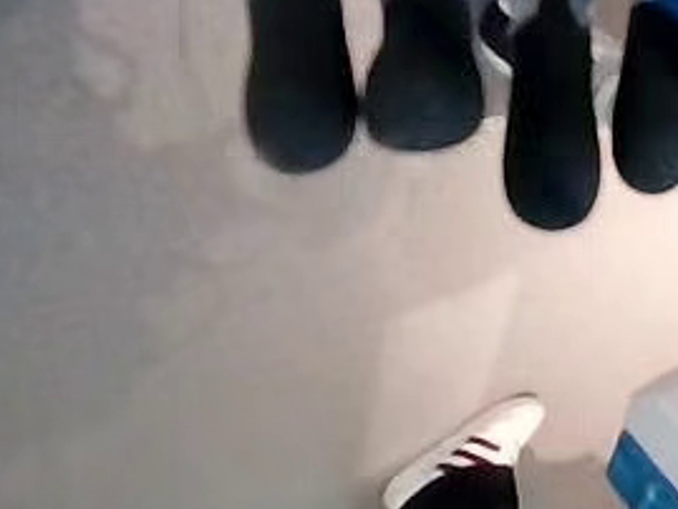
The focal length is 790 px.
[request] Which one is more distant from the lens: the surface at [515, 376] or the surface at [114, 275]?
[reply] the surface at [515, 376]
[request] Distance from the surface at [298, 225] to the surface at [127, 31]?
[reply] 25.3 cm
[request] Which is nearer to us in this shot, the surface at [371, 112] or the surface at [112, 149]?
[reply] the surface at [371, 112]
[request] Let me know the depth of the surface at [298, 225].
[reply] 80.3 cm
